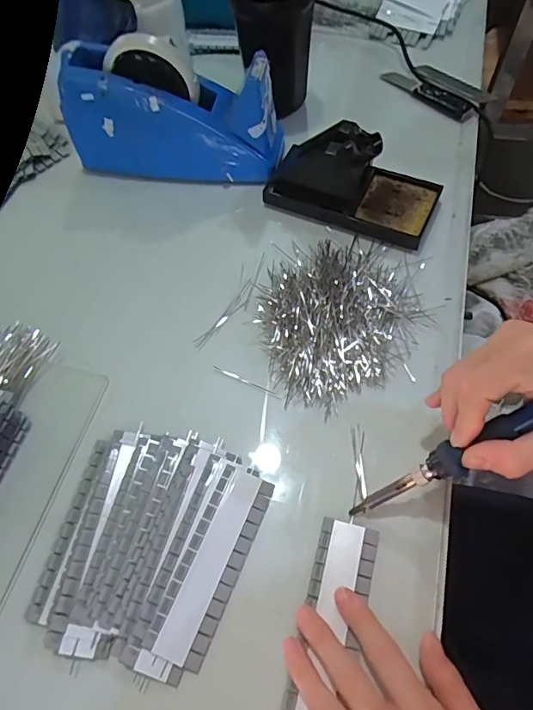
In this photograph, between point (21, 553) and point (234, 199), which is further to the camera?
point (234, 199)

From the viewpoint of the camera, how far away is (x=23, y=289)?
1.476 feet

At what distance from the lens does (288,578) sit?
0.329m

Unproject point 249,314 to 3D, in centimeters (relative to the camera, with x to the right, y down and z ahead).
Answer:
(-1.5, -3.6, 42.9)

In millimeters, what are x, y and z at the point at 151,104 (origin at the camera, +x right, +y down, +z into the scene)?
(-108, -235, 455)

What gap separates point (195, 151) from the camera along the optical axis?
1.601 ft

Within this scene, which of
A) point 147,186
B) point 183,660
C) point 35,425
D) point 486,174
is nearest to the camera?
point 183,660

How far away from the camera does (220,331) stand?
1.384ft

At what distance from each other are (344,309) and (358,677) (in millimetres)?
265

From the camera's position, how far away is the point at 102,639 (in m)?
0.310

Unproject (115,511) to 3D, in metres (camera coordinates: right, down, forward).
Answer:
(-0.107, 0.111, 0.343)

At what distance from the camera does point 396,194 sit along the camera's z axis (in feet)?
1.559

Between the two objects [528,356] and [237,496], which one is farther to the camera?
[237,496]

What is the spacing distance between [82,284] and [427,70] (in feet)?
1.540

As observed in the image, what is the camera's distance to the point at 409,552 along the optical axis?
33.2 cm

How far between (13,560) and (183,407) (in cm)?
16.2

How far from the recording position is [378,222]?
18.13 inches

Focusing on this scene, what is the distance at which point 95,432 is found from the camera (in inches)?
15.19

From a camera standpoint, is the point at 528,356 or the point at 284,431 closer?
the point at 528,356

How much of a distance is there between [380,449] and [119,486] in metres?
0.196

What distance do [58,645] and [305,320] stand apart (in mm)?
290

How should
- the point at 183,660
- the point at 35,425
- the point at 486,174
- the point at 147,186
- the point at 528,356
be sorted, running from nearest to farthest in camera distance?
the point at 528,356 < the point at 183,660 < the point at 35,425 < the point at 147,186 < the point at 486,174

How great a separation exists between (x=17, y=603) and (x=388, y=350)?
0.328 meters
